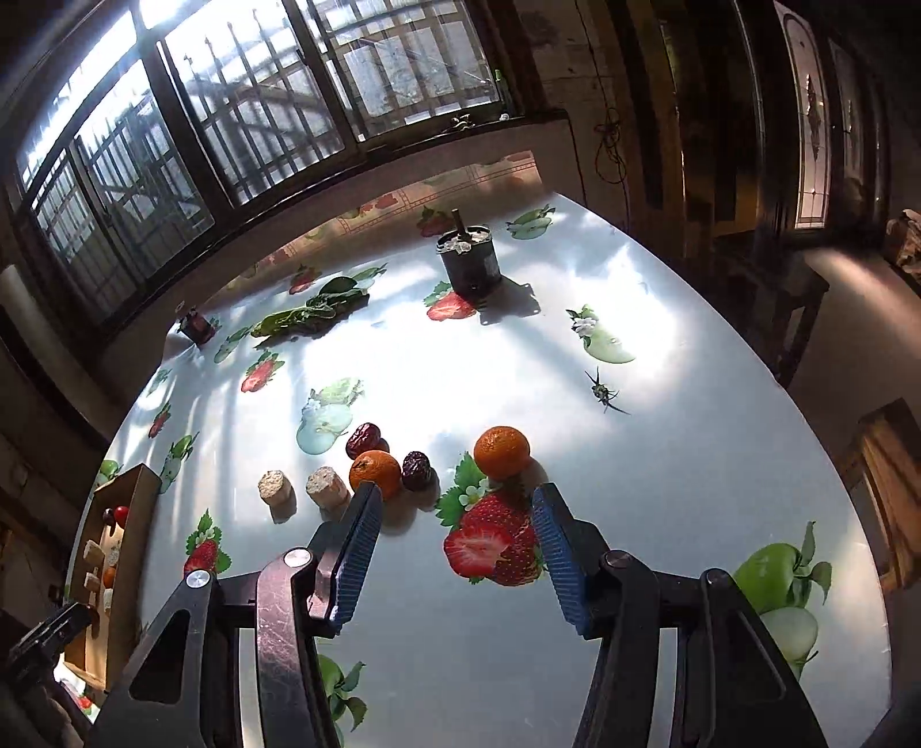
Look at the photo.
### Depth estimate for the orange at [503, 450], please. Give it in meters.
0.200 meters

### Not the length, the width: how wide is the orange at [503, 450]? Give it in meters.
0.033 meters

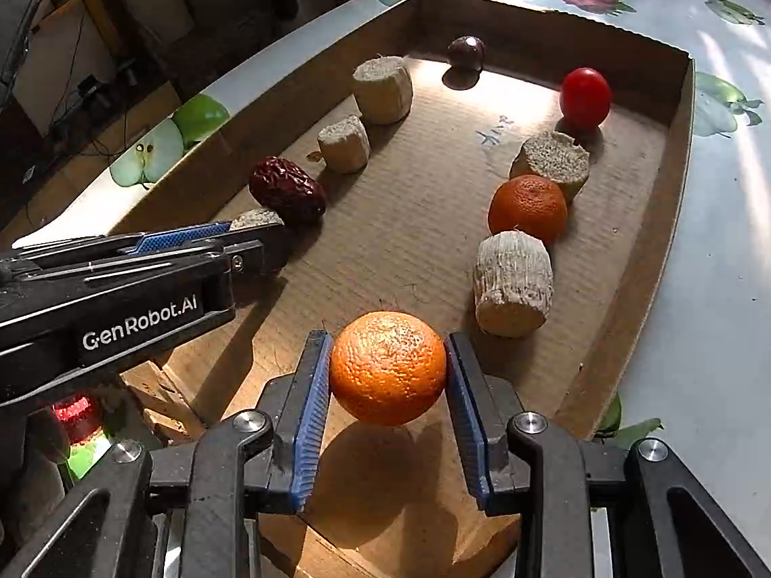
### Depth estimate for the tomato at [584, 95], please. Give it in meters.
0.183 meters

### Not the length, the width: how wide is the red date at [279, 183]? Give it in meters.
0.022 meters

